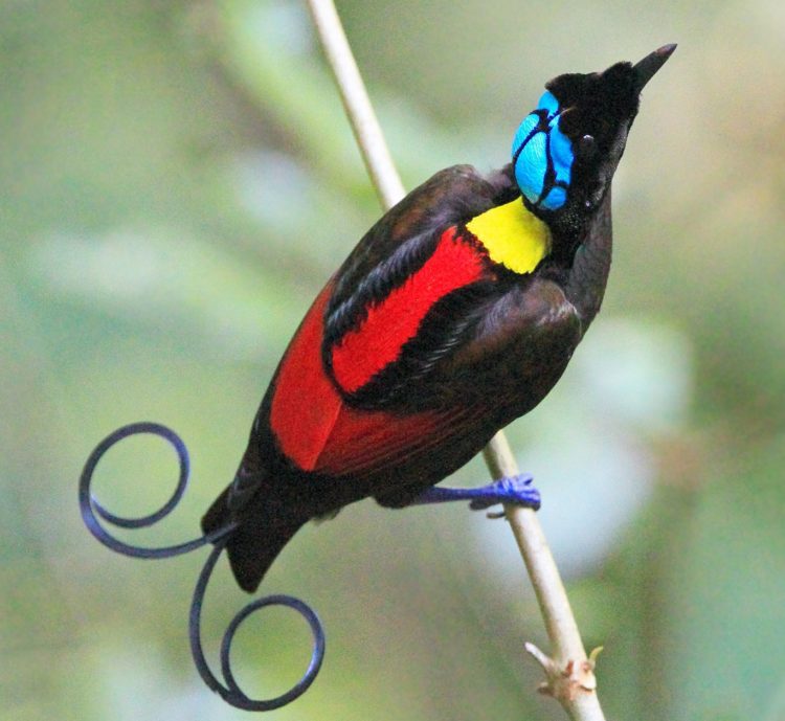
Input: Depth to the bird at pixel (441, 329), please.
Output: Close to 36 cm.
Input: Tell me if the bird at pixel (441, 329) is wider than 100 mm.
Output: no
